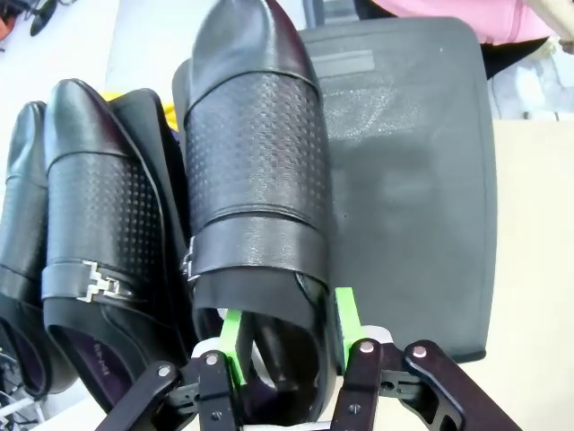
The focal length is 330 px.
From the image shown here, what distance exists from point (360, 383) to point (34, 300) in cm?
25.5

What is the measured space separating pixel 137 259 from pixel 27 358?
0.604 feet

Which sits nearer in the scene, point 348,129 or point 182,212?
point 348,129

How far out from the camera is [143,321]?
0.612ft

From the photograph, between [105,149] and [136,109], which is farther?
[136,109]

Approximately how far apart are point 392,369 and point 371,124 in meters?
0.151

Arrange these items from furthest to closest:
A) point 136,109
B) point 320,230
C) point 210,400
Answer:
point 136,109 > point 320,230 > point 210,400

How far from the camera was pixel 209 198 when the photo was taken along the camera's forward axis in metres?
0.150

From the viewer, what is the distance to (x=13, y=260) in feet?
0.626

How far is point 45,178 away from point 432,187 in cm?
29.1

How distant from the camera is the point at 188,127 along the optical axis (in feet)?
0.579

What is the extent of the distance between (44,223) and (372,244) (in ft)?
0.839

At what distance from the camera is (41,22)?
1.677 meters

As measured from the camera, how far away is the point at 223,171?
149mm

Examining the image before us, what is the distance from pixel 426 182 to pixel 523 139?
16.8 centimetres

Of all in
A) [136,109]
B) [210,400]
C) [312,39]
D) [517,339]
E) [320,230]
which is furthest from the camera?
[517,339]

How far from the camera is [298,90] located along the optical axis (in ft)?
0.508

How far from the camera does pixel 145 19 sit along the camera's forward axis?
1.427m

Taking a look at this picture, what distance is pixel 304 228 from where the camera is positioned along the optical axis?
0.464 feet

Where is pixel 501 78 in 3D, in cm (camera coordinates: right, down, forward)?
(89.2, -59.2, 105.6)

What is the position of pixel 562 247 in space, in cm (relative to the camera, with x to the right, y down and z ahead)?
(28.4, 2.7, 24.9)

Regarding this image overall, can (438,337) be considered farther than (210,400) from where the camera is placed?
Yes

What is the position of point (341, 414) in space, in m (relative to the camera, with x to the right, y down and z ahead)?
(0.013, 0.048, 0.070)
